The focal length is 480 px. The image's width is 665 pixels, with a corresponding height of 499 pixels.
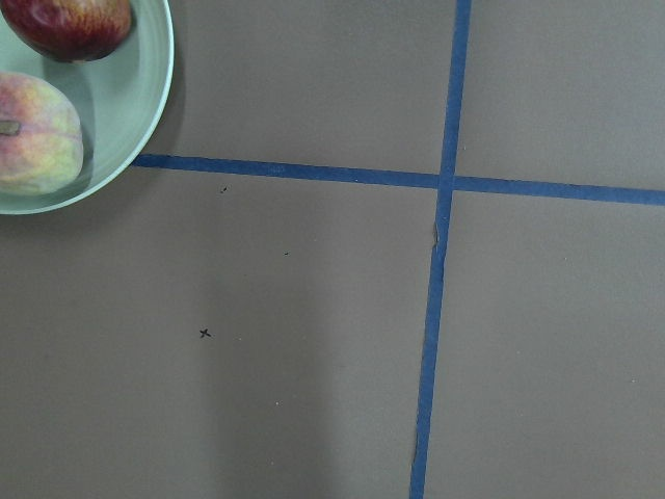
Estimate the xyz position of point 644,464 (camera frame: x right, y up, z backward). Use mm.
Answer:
(244, -169, -372)

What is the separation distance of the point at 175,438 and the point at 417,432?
197mm

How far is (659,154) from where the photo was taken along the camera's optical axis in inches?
14.05

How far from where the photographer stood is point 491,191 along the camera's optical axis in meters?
0.36

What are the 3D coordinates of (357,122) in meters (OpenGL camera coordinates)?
(0.019, 0.096, -0.368)

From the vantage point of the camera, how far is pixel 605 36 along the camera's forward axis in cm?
35.5

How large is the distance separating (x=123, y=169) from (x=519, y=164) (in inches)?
11.78

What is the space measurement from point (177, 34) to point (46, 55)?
0.10m

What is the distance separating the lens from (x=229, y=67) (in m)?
0.37

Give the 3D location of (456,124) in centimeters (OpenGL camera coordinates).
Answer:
(9.4, 9.4, -36.4)

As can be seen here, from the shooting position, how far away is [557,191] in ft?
1.19

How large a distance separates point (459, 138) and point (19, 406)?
1.375ft

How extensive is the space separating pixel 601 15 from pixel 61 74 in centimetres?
41.2

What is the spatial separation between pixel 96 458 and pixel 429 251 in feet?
1.06

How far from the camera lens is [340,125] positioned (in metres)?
0.37

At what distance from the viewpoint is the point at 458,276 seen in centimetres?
37.0

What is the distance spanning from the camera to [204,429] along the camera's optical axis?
1.283 feet

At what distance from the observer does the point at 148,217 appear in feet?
1.25
